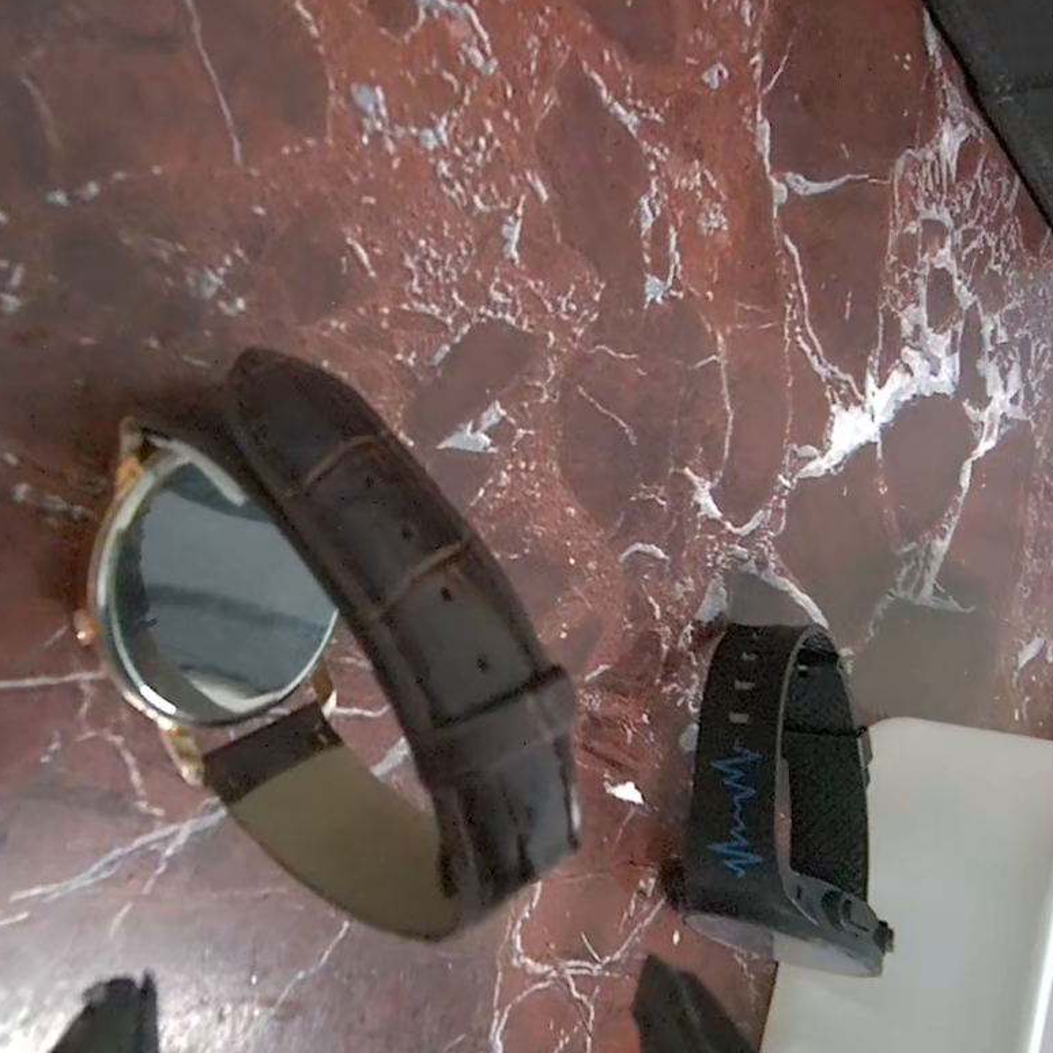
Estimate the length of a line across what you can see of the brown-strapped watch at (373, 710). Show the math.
Actual size: about 6.8 cm
Endpoints: (140, 410), (514, 891)
Size in the image = sqrt((514 - 140)^2 + (891 - 410)^2) = 609 px
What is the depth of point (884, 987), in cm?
23.1
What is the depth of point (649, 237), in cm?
19.7
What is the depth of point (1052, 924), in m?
0.207
